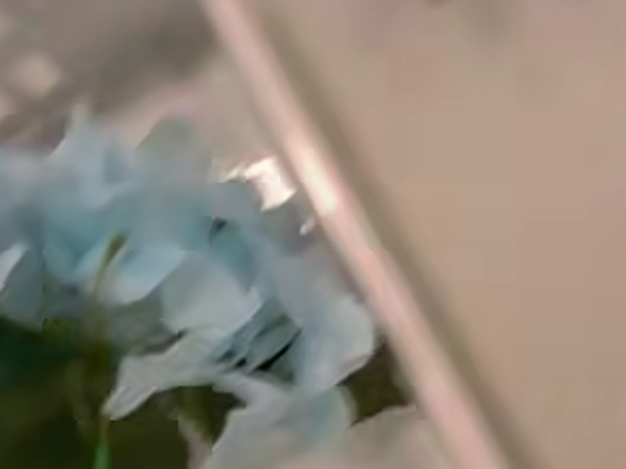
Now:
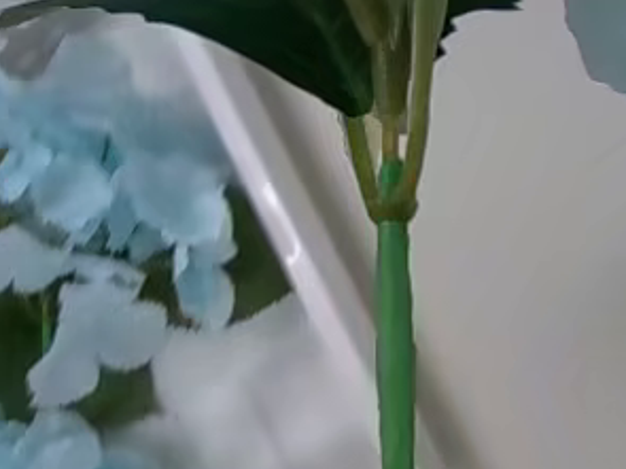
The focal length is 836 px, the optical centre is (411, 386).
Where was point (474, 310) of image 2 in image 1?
[597, 429]
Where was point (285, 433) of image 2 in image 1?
out of view
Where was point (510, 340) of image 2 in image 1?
out of view
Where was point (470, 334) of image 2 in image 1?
[593, 454]
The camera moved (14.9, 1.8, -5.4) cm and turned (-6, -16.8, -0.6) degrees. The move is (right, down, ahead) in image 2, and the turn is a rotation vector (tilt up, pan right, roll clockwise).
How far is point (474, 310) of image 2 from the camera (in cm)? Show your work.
In image 1: (597, 429)
Lens distortion: small
Corrected for the turn = (597, 429) rotated by (6, 16.8, 0.6) degrees = (881, 344)
Parallax in x = 881 - 474 = 407 px
Pixels from centre = 881 - 411 = 470 px
Depth = (focal length * move right - pixels from centre * move ahead) / parallax = (836 * 14.9 - 470 * (-5.4)) / 407 = (12456.4 - (-2538)) / 407 = 14994.4 / 407 = 36.8 cm
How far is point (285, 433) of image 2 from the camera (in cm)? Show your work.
In image 1: out of view, so can't triangulate
Depth ~ 39.7 cm
